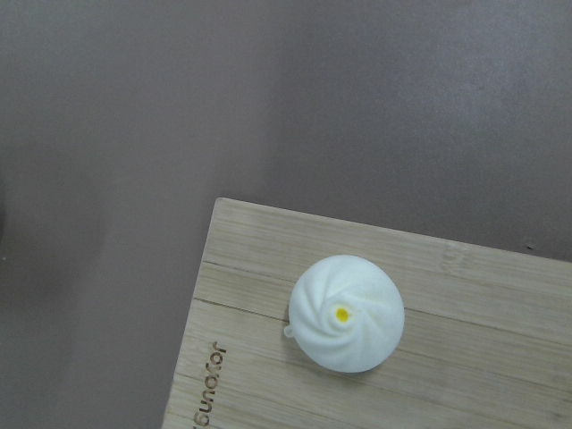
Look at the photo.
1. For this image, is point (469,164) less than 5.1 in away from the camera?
No.
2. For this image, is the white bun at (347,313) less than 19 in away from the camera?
Yes.
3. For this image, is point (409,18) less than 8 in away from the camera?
No.
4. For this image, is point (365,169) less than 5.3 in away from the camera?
No.
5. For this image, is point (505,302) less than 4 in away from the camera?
No.
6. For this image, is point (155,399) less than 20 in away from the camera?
Yes.
